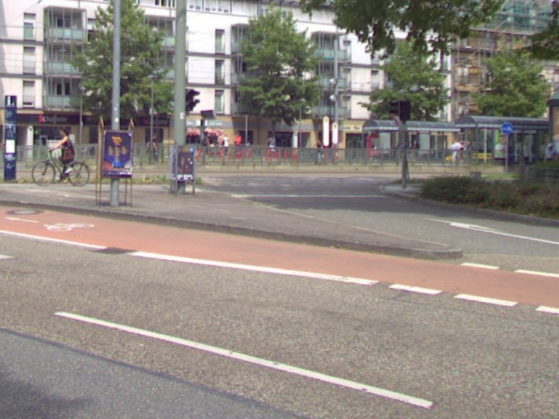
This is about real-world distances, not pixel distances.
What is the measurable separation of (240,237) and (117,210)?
10.9 feet

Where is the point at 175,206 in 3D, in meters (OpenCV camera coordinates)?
(-2.19, -0.04, 15.67)

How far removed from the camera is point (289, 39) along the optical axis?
64.3 m

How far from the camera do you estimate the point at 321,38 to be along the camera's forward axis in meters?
75.0

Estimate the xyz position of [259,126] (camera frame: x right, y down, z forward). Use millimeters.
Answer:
(-1899, -7628, 71155)

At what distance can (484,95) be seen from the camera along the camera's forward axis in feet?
267

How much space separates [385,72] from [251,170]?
3843 cm

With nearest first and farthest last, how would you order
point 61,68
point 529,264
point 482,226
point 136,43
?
point 529,264, point 482,226, point 136,43, point 61,68

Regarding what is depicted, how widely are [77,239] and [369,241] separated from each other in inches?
170

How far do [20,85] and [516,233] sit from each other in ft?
167

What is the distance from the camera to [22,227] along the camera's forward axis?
1251cm

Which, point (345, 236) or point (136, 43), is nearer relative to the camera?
point (345, 236)

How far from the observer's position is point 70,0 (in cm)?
6006

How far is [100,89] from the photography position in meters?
54.6

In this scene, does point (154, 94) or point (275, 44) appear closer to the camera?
point (154, 94)

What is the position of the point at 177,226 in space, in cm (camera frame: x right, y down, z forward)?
(-175, 30, 1282)

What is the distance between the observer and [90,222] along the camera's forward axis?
13.2 meters

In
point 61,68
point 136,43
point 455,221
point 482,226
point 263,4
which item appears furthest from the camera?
point 263,4

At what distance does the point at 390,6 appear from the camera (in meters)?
24.3

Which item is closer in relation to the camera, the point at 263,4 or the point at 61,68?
the point at 61,68

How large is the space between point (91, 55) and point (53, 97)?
24.5ft

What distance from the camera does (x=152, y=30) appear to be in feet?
212

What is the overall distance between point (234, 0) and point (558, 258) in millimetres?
61892
